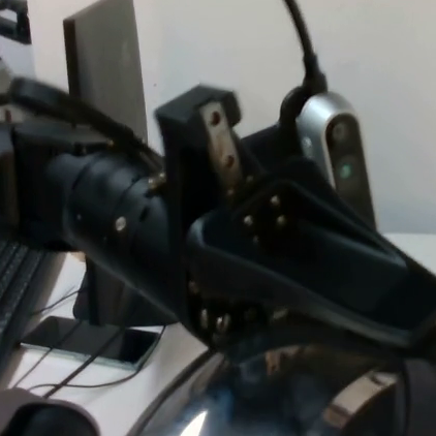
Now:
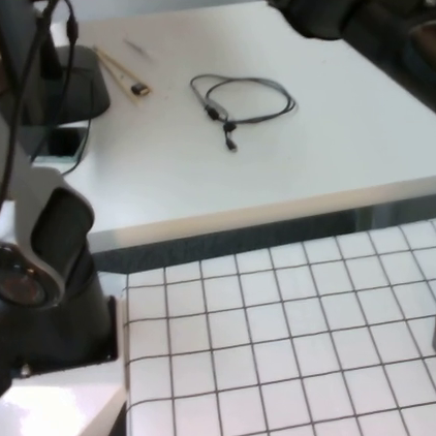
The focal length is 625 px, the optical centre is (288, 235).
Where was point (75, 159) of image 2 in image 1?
[136, 367]
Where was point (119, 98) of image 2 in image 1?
hidden
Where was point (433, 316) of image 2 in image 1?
out of view
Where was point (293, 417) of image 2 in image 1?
out of view
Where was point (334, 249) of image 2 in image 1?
out of view
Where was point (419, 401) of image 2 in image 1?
out of view
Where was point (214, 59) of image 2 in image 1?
hidden
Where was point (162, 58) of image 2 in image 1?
hidden
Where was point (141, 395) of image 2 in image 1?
out of view
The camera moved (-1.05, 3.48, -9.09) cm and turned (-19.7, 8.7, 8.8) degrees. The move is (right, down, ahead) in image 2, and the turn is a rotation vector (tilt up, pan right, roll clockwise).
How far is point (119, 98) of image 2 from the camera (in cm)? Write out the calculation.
Match in image 1: hidden, so can't triangulate
Depth ≈ 92.8 cm
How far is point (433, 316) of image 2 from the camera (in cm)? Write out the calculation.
Match in image 1: out of view, so can't triangulate
Depth ≈ 63.7 cm
